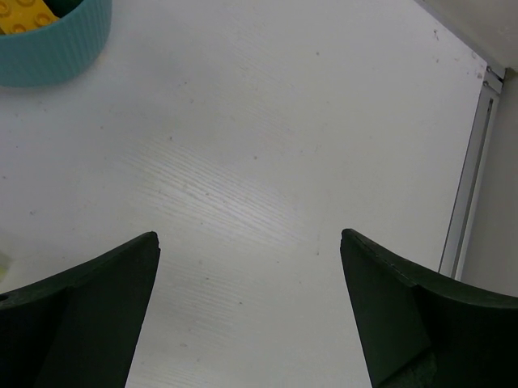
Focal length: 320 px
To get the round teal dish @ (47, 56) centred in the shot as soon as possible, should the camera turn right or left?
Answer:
left
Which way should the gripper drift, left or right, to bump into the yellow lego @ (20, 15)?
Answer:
left
